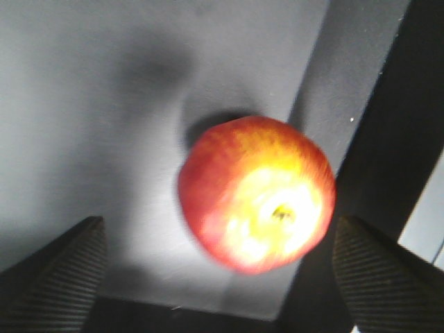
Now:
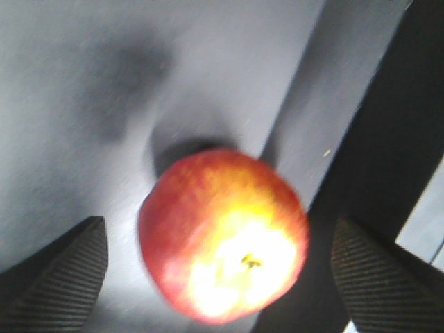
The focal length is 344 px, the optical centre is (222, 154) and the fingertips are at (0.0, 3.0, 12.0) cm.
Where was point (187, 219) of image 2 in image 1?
[221, 175]
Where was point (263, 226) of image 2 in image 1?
[291, 179]
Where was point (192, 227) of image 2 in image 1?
[225, 182]
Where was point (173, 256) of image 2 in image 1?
[210, 209]
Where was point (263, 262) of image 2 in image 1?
[293, 213]
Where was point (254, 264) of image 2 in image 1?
[285, 215]
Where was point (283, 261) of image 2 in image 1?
[311, 211]
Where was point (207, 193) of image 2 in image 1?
[238, 151]
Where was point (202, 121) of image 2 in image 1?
[228, 93]
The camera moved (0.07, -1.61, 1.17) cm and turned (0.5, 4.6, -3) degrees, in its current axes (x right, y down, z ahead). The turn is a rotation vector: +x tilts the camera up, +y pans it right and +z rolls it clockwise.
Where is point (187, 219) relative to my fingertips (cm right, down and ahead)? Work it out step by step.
Match in image 1: (221, 175)
Lens distortion: small
Corrected for the turn = (221, 175) rotated by (-0.5, -4.6, 3) degrees = (192, 177)
Shift in y = 177 - 219 = -42 px
Pixels from centre = 177 - 154 = 23 px
Depth = (focal length * move down - pixels from centre * move ahead) / shift = (344 * (-1.61) - 23 * 1.17) / (-42) = (-553.84 - 26.91) / (-42) = -580.75 / (-42) = 13.8 cm
Right of the camera = (x - centre x) * depth / focal length = (187 - 222) * 13.8 / 344 = -1.4 cm
Down from the camera = (y - centre y) * depth / focal length = (219 - 154) * 13.8 / 344 = 2.6 cm
From the fingertips = (right, down, depth) - fingertips = (-1.4, 2.6, 13.8) - (0.0, 3.0, 12.0) = (-1.4, -0.4, 1.8) cm
Would the fingertips close on that exact spot? no
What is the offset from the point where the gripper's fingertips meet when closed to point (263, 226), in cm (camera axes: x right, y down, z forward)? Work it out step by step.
Match in image 1: (291, 179)
Lens distortion: small
Corrected for the turn = (291, 179) rotated by (-0.5, -4.6, 3) degrees = (261, 185)
Shift in y = 185 - 226 = -41 px
Pixels from centre = 185 - 154 = 31 px
Depth = (focal length * move down - pixels from centre * move ahead) / shift = (344 * (-1.61) - 31 * 1.17) / (-41) = (-553.84 - 36.27) / (-41) = -590.11 / (-41) = 14.4 cm
Right of the camera = (x - centre x) * depth / focal length = (263 - 222) * 14.4 / 344 = 1.7 cm
Down from the camera = (y - centre y) * depth / focal length = (226 - 154) * 14.4 / 344 = 3.0 cm
From the fingertips = (right, down, depth) - fingertips = (1.7, 3.0, 14.4) - (0.0, 3.0, 12.0) = (1.7, 0.0, 2.4) cm
Would the fingertips close on that exact spot? no
